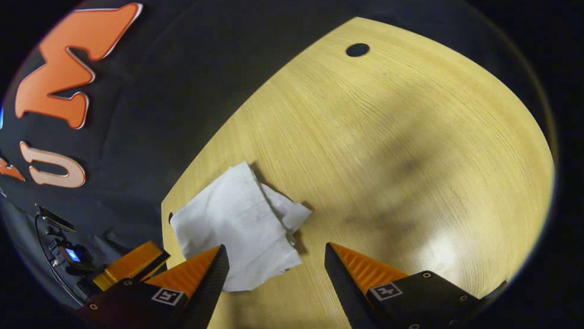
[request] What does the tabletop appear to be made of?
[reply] Wood or wood-look laminate
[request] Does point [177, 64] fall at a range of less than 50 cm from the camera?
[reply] Yes.
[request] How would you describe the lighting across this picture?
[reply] The tabletop is brightly lit with some glare and soft shadows, while the surroundings are dark.
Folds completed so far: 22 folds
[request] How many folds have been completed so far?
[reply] 22 folds
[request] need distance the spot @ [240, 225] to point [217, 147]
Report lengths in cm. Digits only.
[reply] 31.3
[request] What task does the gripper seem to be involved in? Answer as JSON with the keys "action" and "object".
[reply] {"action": "folding or handling", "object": "white fabric item"}
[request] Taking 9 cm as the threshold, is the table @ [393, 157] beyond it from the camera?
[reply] Yes.
